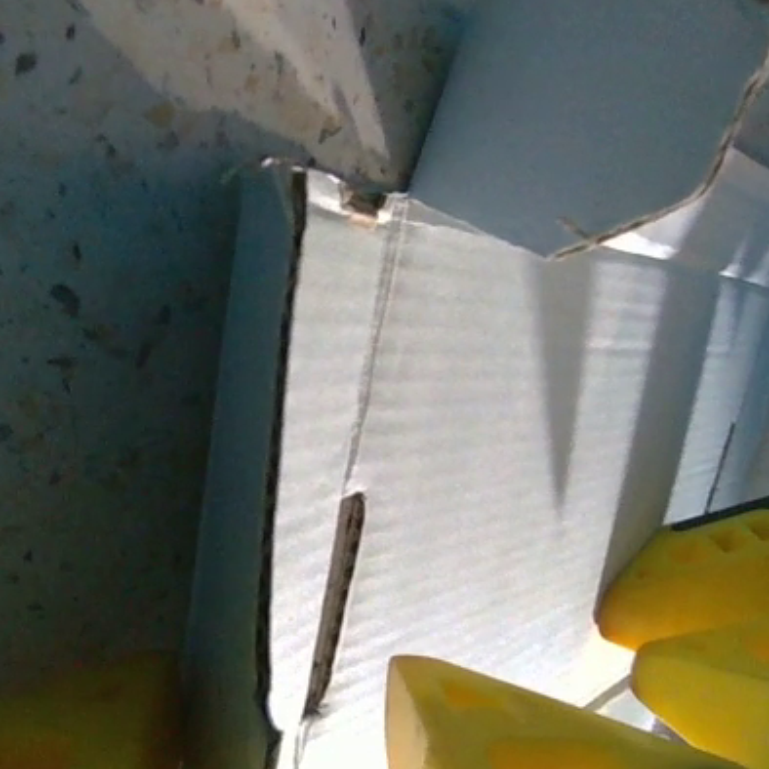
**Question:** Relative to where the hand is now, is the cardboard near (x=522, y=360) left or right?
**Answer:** right

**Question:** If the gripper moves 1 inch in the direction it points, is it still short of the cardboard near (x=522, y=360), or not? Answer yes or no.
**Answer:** yes

